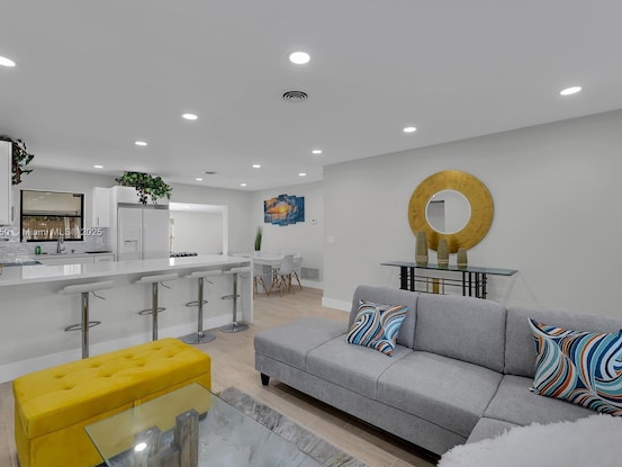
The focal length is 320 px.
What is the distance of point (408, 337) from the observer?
7.95 ft

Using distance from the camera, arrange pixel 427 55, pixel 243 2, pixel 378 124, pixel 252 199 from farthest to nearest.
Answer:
pixel 252 199 → pixel 378 124 → pixel 427 55 → pixel 243 2

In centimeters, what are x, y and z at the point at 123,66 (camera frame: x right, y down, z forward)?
(-128, -114, 221)

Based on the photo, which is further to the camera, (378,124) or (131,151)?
(131,151)

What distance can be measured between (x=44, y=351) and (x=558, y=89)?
5.07 m

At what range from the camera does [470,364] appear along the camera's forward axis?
211 centimetres

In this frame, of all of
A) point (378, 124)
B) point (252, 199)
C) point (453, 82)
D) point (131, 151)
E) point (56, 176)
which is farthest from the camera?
point (252, 199)

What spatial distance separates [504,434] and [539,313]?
101cm

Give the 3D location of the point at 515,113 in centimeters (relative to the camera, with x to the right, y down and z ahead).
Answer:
(199, -117, 303)

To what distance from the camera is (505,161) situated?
3.64 m

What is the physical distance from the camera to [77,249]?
5967mm

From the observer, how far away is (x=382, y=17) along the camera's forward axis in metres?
1.66

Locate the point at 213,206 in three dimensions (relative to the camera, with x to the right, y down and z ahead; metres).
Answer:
(-2.47, -0.69, 8.15)

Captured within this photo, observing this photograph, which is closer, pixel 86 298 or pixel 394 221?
pixel 86 298

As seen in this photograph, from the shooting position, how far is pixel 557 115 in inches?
122

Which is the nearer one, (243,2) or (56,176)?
(243,2)

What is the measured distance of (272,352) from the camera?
8.47 ft

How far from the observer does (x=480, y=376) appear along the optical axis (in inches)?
75.9

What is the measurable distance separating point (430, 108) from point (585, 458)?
270cm

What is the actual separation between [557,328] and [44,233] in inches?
287

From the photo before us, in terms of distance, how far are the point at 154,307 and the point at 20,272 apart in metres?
1.20

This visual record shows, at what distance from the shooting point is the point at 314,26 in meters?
1.74

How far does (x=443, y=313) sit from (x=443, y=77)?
1738 mm
